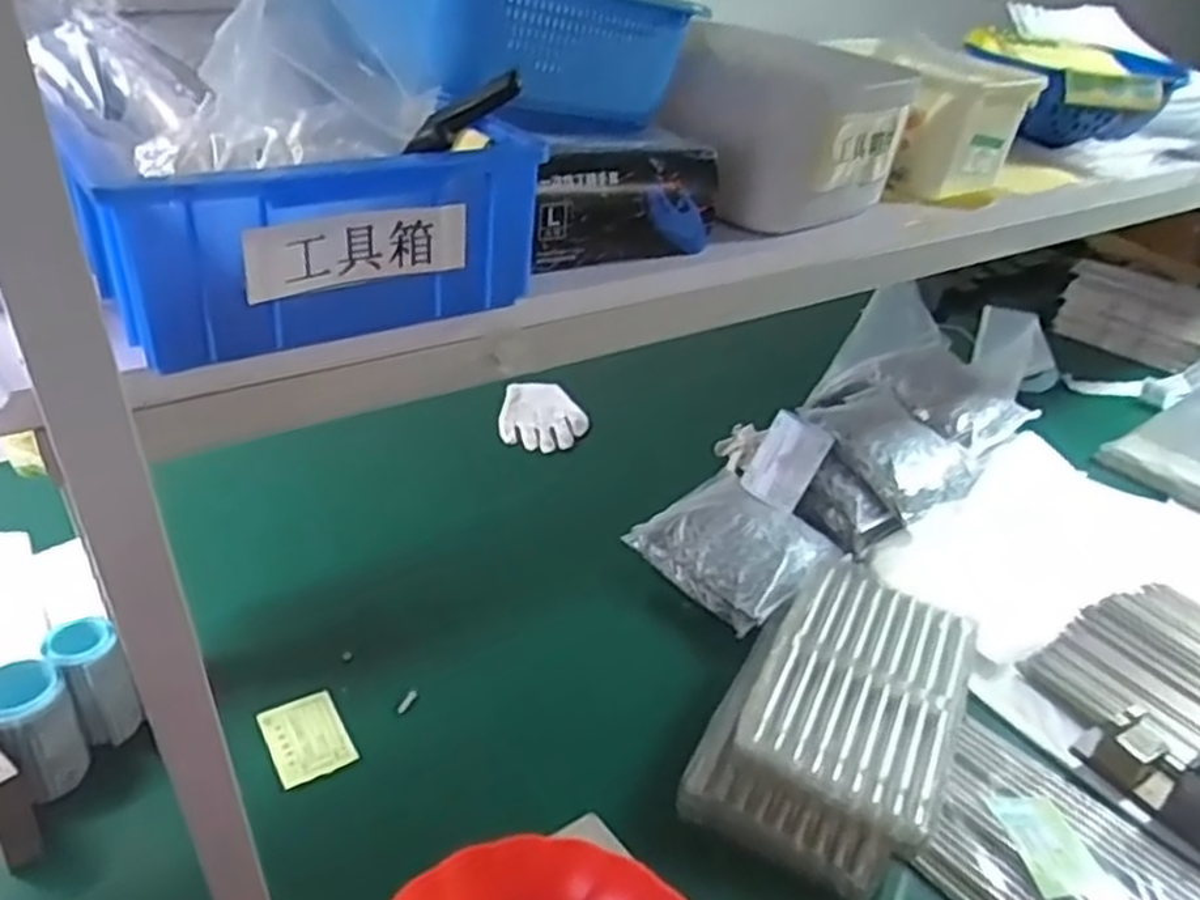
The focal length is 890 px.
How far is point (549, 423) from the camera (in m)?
1.283
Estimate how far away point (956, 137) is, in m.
0.690
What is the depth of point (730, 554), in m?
0.983
